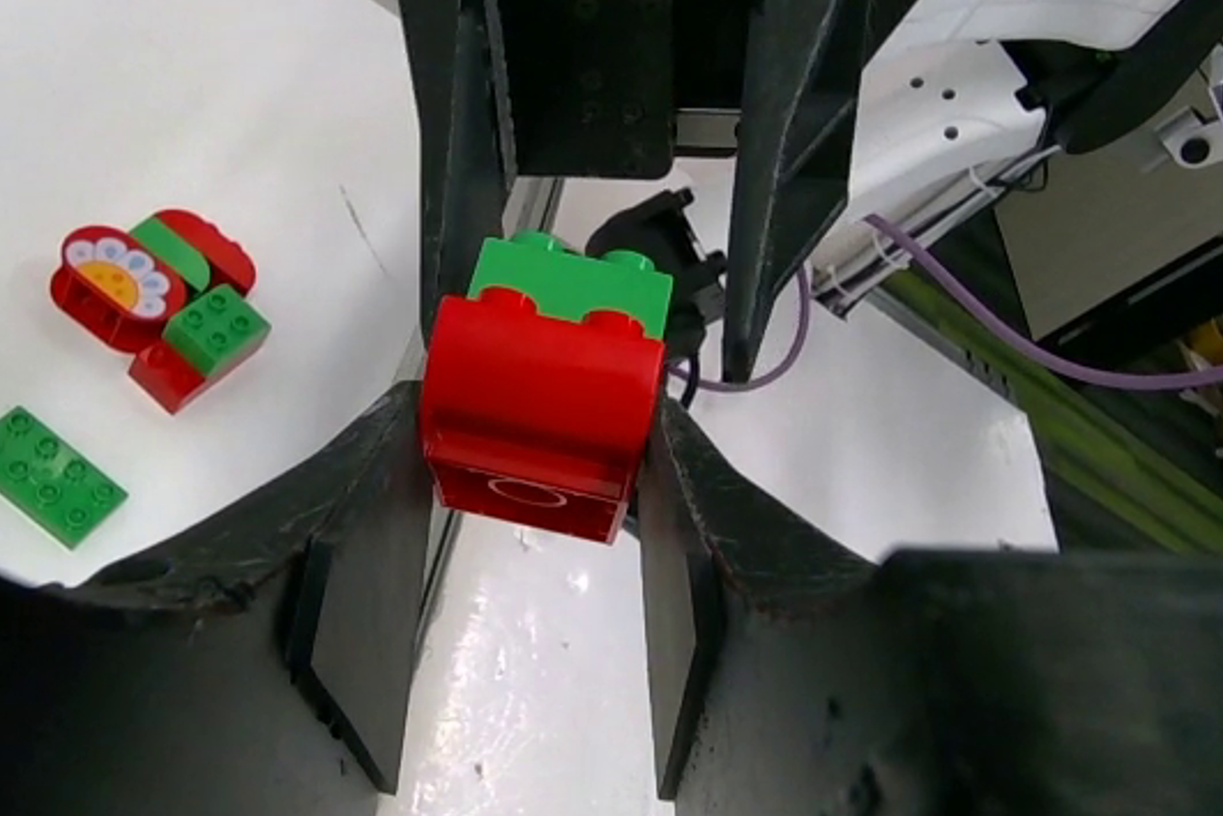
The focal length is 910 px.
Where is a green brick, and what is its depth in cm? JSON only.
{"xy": [572, 286], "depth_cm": 14.7}
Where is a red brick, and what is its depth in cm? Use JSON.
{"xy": [542, 406], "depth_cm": 12.7}
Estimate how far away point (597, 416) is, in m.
0.126
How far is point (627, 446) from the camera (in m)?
0.127
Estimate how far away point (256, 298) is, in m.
0.519
